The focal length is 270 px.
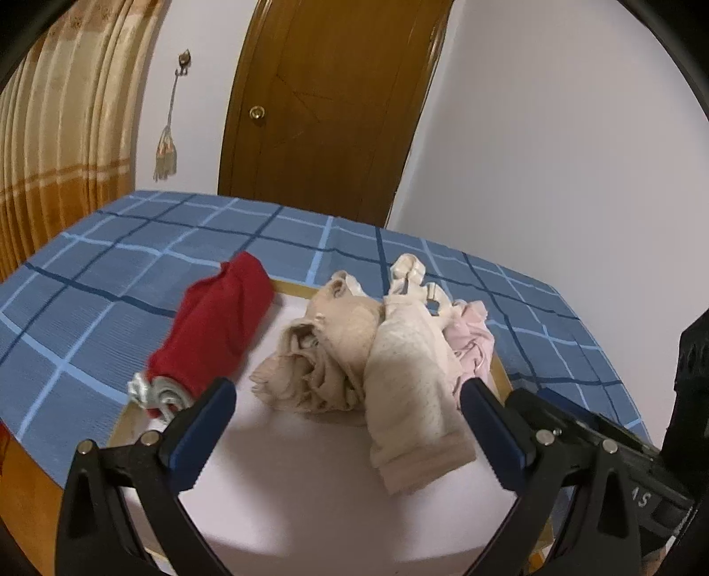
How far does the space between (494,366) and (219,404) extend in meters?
0.263

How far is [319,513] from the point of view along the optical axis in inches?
5.24

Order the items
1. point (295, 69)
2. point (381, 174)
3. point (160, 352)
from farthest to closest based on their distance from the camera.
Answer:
point (381, 174), point (295, 69), point (160, 352)

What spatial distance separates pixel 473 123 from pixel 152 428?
4.267ft

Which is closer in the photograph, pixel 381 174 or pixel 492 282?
pixel 492 282

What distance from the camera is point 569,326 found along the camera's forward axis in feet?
1.443

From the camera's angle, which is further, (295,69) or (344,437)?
(295,69)

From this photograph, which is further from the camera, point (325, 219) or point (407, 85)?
point (407, 85)

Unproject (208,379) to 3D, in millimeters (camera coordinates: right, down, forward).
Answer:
(-84, 48, 146)

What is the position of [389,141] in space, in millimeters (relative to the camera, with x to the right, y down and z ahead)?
(214, -796, 1170)

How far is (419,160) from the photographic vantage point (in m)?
1.244

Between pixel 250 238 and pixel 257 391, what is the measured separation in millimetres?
280

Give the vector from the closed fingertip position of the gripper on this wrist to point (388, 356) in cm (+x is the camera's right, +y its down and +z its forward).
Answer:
(2.6, -0.2, 3.1)

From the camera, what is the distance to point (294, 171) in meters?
1.147

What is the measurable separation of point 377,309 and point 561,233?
740 millimetres

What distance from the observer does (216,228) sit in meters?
0.395

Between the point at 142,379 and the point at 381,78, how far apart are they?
1.393 metres

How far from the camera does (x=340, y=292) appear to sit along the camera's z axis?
22.7cm

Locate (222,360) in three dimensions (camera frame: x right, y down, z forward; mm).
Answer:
(-82, 39, 164)

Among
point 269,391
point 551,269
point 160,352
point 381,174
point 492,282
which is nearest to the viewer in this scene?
point 160,352

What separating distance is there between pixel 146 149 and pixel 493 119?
1.467 m

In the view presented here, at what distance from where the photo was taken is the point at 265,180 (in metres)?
1.129

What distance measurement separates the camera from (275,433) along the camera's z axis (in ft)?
0.565

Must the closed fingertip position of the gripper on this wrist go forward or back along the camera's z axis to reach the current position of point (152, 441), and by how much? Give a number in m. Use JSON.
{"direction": "back", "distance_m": 0.071}

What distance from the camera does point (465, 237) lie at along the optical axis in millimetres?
993

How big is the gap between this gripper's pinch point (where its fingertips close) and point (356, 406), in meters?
0.078

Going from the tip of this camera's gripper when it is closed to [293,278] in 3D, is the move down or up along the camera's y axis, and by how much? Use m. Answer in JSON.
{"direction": "up", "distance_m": 0.064}
